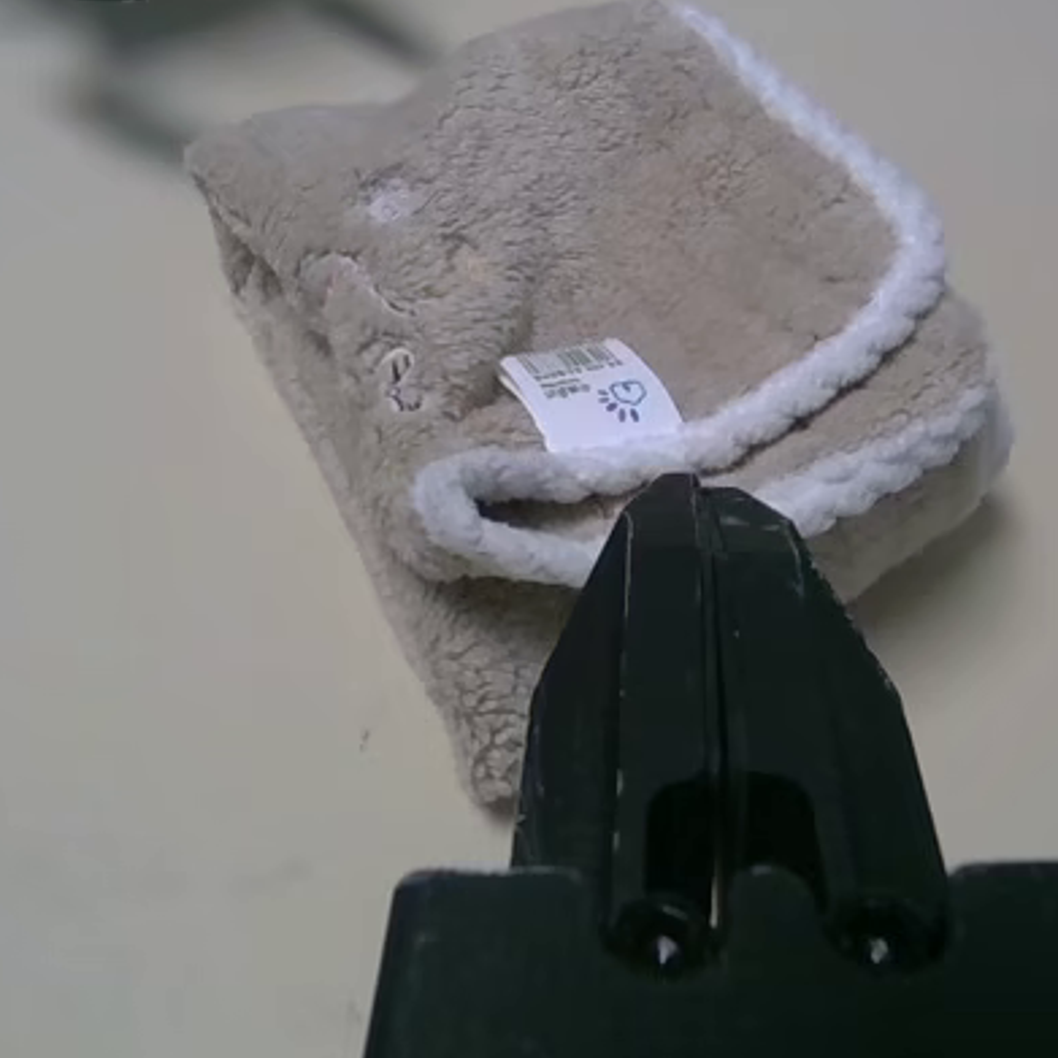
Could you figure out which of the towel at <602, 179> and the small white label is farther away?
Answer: The towel
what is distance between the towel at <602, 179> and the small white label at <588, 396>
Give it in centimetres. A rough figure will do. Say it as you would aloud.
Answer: Six centimetres
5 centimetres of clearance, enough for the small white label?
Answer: Yep
